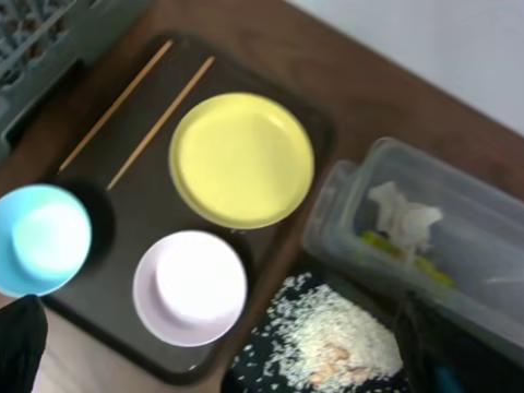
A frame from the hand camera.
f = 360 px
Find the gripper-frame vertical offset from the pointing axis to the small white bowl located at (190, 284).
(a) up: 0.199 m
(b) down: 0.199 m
b
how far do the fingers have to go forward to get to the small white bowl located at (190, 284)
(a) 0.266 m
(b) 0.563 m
a
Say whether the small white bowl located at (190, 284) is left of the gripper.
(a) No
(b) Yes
b
